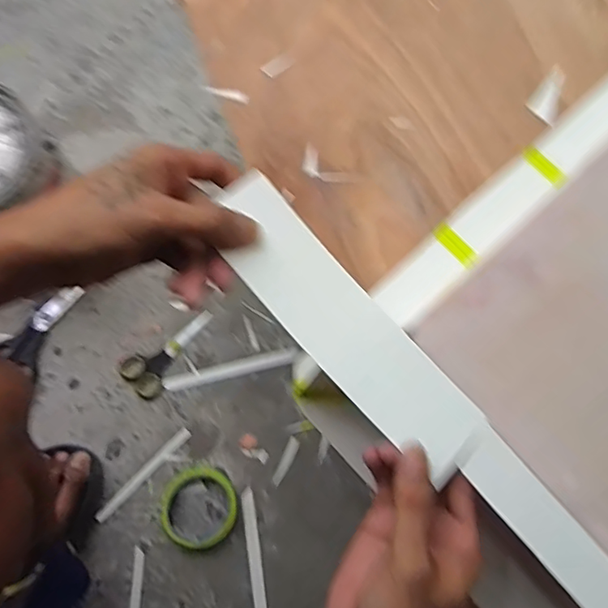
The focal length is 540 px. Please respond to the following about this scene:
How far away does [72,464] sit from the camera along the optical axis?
0.67 meters

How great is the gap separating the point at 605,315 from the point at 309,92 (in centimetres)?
35.9

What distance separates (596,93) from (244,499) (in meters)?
0.62

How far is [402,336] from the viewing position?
0.35 metres

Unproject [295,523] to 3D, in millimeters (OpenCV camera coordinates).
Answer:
(-11, 280, 685)

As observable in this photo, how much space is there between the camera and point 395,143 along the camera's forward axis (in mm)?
552

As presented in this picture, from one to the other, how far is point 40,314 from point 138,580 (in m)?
0.36

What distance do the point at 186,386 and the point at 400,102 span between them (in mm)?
442

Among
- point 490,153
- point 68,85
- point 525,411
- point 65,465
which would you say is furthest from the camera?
point 68,85

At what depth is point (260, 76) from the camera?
1.829ft

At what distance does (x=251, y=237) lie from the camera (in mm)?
339

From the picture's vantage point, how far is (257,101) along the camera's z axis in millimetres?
550

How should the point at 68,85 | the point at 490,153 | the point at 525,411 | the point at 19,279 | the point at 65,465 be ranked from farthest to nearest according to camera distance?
the point at 68,85
the point at 65,465
the point at 490,153
the point at 525,411
the point at 19,279

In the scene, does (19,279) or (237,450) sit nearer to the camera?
(19,279)

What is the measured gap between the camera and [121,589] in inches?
25.94

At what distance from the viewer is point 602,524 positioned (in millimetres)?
334

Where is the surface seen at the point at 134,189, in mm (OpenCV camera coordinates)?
(-95, -65, 302)

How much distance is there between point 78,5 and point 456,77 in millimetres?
640

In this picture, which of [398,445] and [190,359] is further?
[190,359]

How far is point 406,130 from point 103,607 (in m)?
0.66

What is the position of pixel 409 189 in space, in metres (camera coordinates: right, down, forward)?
(0.107, -0.116, 0.540)

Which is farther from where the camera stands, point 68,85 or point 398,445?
point 68,85

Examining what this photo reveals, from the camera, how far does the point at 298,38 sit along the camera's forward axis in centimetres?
56.8
